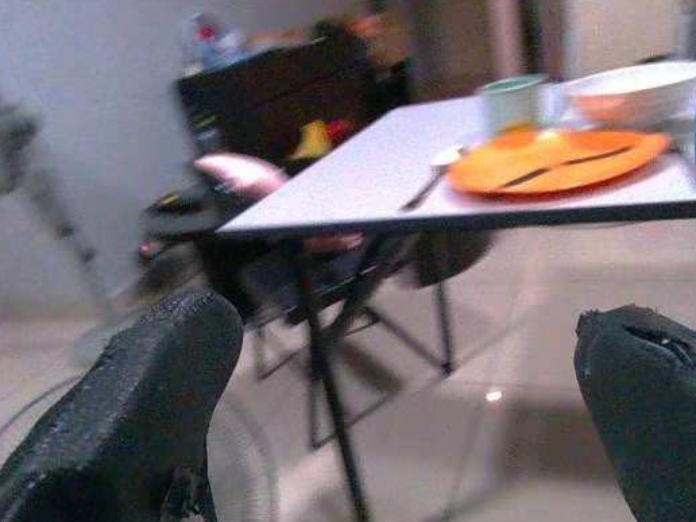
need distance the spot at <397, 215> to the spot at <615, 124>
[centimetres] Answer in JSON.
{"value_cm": 30.3}
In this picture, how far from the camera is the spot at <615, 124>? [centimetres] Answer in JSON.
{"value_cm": 67.7}
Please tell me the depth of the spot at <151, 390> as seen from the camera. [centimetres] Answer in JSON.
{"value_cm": 6.8}
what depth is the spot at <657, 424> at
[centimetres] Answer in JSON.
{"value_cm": 7.5}
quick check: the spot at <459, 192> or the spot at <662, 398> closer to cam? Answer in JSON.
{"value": "spot at <662, 398>"}
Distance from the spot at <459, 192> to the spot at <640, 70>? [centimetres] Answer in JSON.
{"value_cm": 35.3}
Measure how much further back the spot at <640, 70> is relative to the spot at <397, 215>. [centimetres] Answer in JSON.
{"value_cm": 14.1}
